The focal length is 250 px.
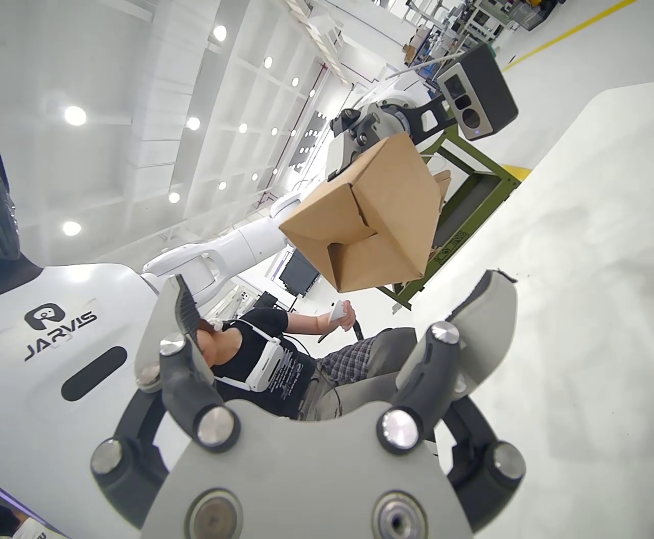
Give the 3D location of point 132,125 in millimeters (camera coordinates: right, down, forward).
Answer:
(-2636, -1809, 3264)

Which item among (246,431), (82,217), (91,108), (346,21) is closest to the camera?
(246,431)

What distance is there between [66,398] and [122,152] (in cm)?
434.6

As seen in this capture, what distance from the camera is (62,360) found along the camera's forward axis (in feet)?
0.727

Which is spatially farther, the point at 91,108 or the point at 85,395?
the point at 91,108

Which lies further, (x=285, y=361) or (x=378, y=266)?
(x=285, y=361)

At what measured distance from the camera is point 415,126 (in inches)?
10.76

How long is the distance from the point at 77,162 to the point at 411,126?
4.281 meters

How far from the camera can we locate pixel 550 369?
0.263 meters

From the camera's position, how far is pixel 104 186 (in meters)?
3.344

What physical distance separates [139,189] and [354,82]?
15.857 ft

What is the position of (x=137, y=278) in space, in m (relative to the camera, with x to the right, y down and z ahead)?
(-0.277, 0.036, 0.359)

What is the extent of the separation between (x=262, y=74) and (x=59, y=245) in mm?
4316

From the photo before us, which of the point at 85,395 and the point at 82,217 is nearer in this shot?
the point at 85,395

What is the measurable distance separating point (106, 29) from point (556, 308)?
14.118 ft

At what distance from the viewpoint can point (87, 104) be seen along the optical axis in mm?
2683

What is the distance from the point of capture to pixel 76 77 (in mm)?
2453

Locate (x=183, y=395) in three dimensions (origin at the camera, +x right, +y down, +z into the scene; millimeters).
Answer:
(-35, 36, 60)

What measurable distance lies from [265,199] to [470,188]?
5846 millimetres

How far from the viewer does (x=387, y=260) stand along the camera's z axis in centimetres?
16.9

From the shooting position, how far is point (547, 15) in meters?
2.046

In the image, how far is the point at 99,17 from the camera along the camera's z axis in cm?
229.1

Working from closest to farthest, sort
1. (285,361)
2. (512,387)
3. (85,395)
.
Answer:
1. (85,395)
2. (512,387)
3. (285,361)
